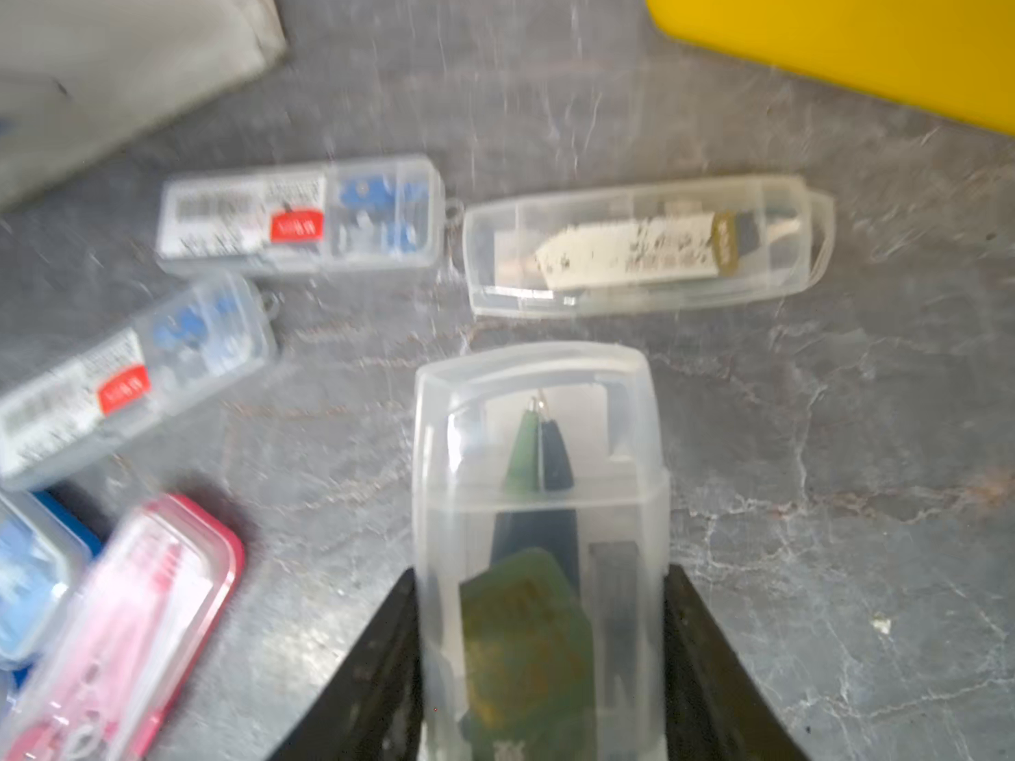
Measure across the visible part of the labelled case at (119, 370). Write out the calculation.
Actual span ≈ 4.1 cm
Opposite edges: (103, 340), (151, 426)
Span in pixels = sqrt((151 - 103)^2 + (426 - 340)^2) = 98 px
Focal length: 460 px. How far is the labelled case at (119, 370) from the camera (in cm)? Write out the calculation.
Depth = focal length * actual span / span in pixels = 460 * 4.1 / 98 = 19.2 cm
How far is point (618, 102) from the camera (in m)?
0.201
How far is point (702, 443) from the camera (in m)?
0.174
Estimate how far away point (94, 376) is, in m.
0.195
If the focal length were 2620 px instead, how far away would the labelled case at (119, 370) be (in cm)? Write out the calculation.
Depth = focal length * actual span / span in pixels = 2620 * 4.1 / 98 = 109.6 cm
